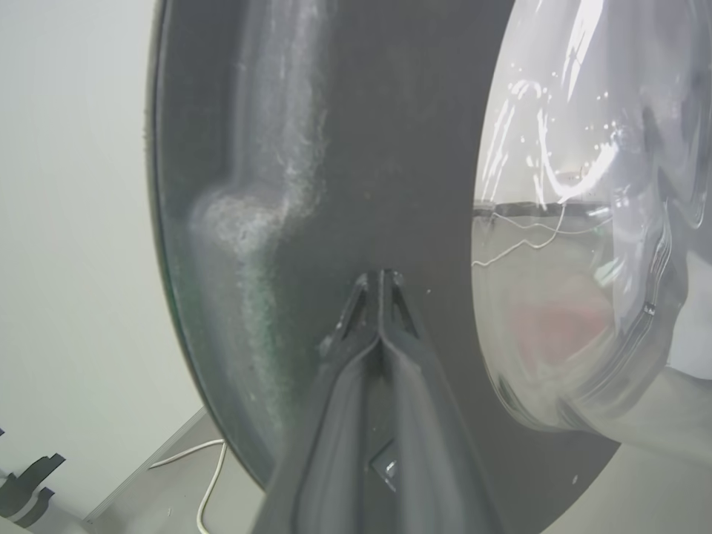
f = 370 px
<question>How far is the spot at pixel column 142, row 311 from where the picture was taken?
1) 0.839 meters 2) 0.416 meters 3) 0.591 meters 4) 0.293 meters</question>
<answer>3</answer>
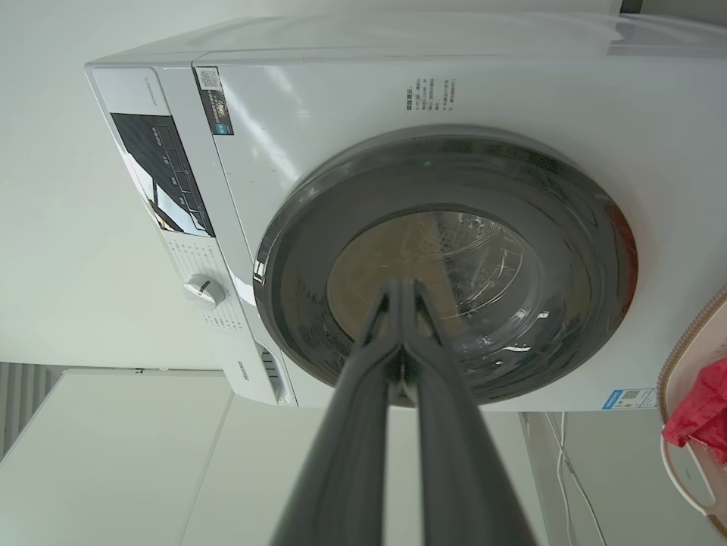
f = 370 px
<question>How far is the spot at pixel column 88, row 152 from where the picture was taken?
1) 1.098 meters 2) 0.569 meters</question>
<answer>1</answer>
